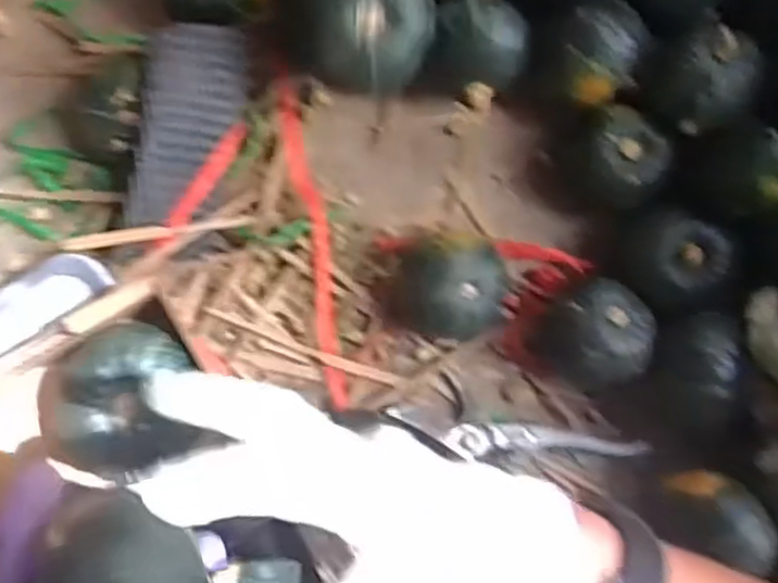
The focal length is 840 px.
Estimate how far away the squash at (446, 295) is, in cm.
58.4
